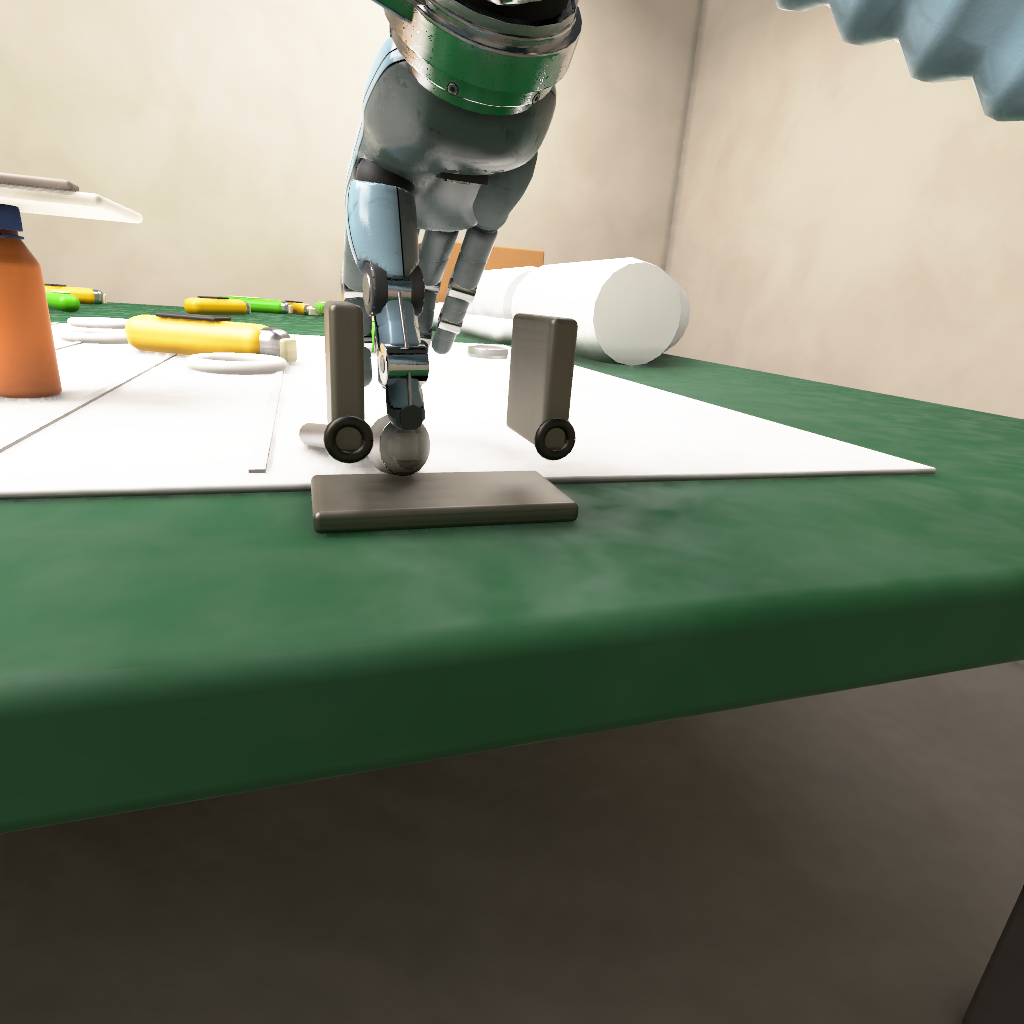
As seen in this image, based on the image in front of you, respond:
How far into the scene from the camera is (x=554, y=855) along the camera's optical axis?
0.959 m

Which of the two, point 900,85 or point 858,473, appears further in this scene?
point 900,85

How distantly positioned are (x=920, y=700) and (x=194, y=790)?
167.8cm

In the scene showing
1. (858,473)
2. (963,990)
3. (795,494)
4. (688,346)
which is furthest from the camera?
(688,346)

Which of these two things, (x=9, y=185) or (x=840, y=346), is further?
(x=840, y=346)

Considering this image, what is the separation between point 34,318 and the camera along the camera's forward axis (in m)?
0.439

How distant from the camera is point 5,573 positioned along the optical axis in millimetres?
203

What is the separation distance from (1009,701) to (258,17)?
3.263 m

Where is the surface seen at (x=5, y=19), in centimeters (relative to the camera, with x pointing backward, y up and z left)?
(-208.9, 168.7, 173.5)

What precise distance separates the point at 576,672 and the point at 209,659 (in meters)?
0.111

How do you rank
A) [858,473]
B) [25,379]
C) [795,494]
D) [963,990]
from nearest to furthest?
[795,494], [858,473], [25,379], [963,990]

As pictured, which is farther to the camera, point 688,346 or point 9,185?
point 688,346

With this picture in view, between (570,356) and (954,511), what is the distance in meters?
0.257

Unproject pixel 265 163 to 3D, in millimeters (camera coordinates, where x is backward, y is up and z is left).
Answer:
(-2453, 1402, 992)

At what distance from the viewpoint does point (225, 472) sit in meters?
0.311

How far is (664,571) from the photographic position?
242mm

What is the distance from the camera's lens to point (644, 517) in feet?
0.998

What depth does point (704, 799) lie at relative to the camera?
3.583 feet

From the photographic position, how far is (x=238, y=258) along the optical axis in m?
2.532

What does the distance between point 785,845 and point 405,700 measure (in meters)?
1.075

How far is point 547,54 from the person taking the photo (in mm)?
193

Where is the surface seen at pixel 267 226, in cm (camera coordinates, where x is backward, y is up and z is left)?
(-252.6, 118.3, 101.3)

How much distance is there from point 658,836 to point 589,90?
298.4cm
